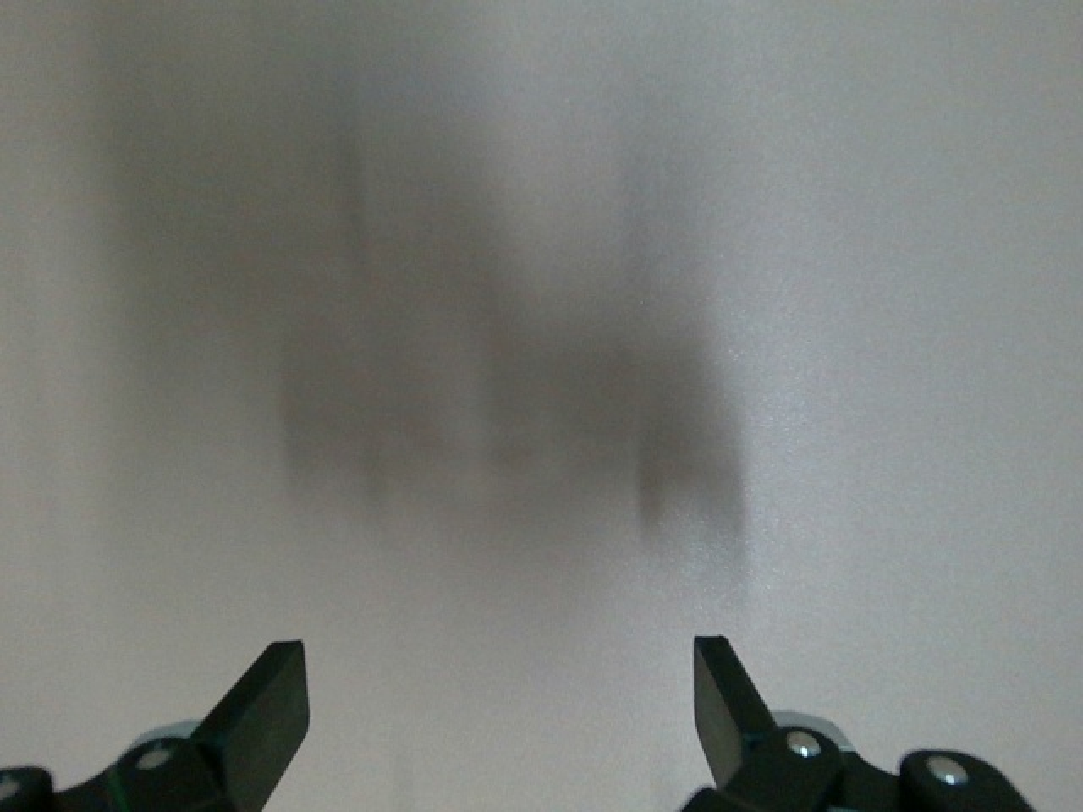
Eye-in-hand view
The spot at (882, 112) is 0 cm above the table.
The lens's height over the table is 22 cm.
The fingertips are 6 cm off the table.
